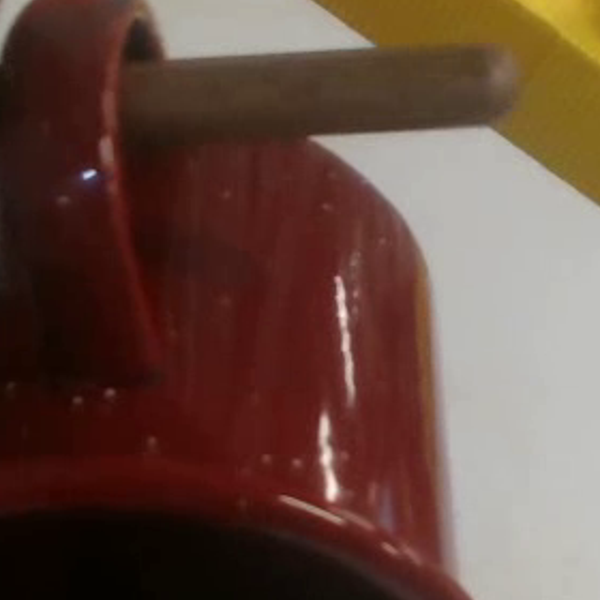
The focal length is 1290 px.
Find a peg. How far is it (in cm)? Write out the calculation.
Pixel: (313, 93)
Opposite edges: (120, 106), (517, 81)
Span in the image = √((517 - 120)² + (106 - 81)²) = 398 px
Real span ≈ 4.5 cm
Distance = focal length · real span / span in the image = 1290 · 4.5 / 398 = 14.6 cm
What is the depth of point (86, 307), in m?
0.153
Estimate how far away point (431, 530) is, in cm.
16.3
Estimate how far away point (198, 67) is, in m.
0.151
